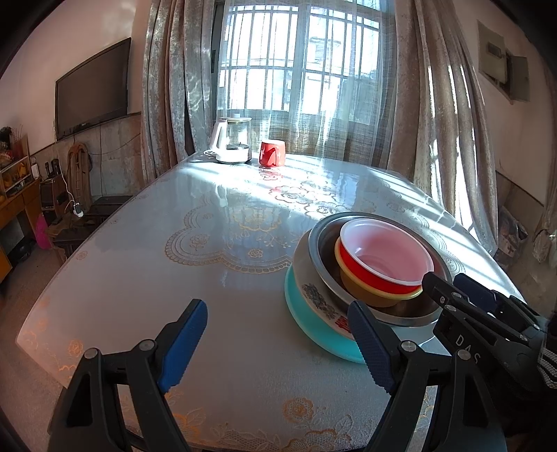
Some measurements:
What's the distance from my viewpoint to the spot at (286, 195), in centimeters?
Maybe 50.5 centimeters.

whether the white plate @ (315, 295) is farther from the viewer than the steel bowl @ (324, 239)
nope

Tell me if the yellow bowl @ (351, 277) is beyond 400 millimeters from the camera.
nope

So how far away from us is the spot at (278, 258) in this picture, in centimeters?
Roughly 31.0 centimeters.

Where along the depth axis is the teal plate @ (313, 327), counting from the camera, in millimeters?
Depth: 195 millimeters.

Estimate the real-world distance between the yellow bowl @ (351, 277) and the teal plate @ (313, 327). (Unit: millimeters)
Straight line: 60 millimeters.

